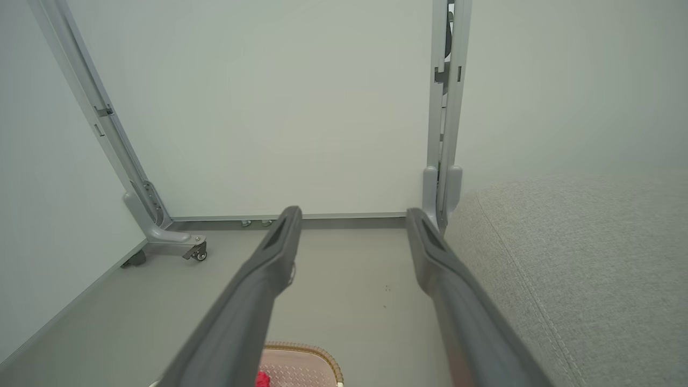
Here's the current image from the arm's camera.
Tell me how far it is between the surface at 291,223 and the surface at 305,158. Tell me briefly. Roughly 72 cm in a straight line.
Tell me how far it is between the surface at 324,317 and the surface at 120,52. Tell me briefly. Roughly 91 cm in a straight line.
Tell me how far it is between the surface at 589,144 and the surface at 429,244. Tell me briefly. Roughly 86 cm in a straight line.
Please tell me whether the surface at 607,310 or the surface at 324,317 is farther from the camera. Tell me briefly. I think the surface at 324,317.
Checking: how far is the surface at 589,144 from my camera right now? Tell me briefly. Looks like 67 cm.
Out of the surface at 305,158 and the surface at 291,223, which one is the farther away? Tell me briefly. The surface at 305,158 is the more distant one.
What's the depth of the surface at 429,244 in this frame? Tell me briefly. Around 9 cm.
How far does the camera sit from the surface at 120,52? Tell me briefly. That's 71 cm.
